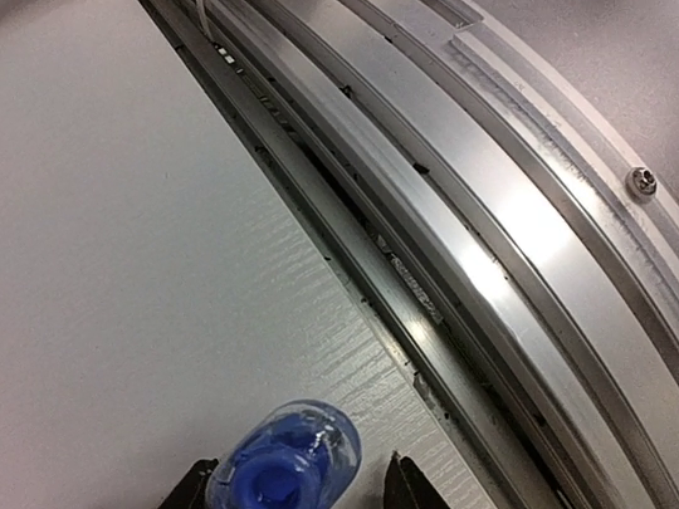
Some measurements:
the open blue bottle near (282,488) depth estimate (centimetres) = 6.3
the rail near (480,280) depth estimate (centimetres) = 10.9
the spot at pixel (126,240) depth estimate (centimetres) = 12.0
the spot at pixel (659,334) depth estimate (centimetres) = 10.4
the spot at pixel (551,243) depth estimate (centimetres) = 11.3
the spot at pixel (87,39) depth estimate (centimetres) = 15.6
